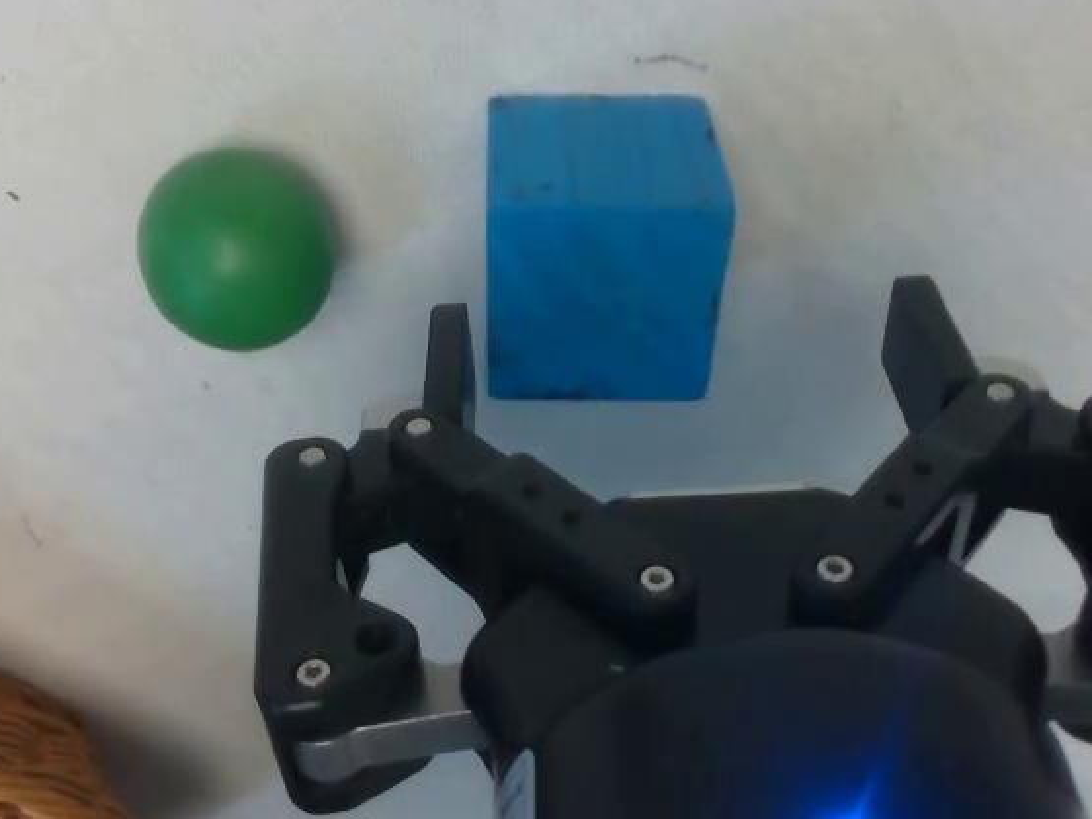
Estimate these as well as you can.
<question>To grasp the blue cube, what opening width is needed?</question>
<answer>4.9 cm</answer>
<question>Does the ball stretch wider than 2 cm? Yes or no?</question>
<answer>Yes</answer>
<question>Can you measure the basket located at (16, 812) to the ball located at (235, 247)?</question>
<answer>20.1 cm</answer>
